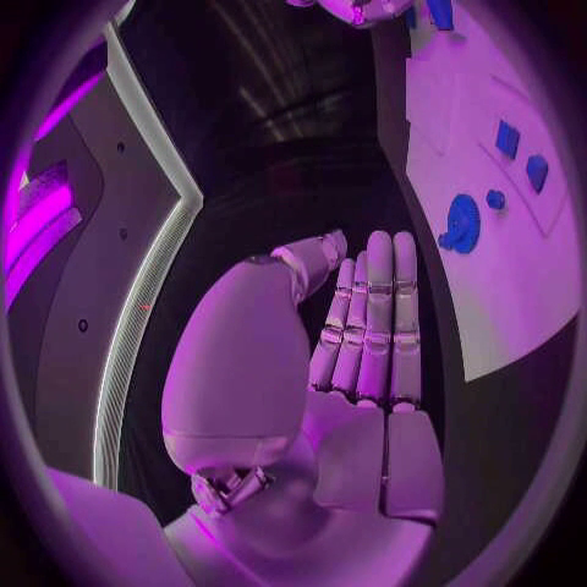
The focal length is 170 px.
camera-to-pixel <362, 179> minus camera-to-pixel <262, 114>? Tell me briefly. Looks like -140 mm.
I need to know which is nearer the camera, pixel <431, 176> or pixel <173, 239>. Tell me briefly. Pixel <431, 176>.
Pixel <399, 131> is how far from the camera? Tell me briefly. Pixel <399, 131> sits about 297 mm away.
